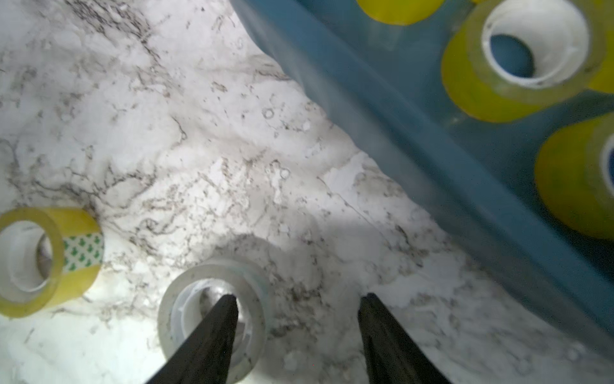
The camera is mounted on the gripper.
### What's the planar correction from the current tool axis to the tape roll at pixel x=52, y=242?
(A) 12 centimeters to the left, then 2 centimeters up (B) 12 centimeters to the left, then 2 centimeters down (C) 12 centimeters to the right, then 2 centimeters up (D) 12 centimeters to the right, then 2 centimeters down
A

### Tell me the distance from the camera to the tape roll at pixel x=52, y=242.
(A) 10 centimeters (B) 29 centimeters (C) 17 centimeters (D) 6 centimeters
A

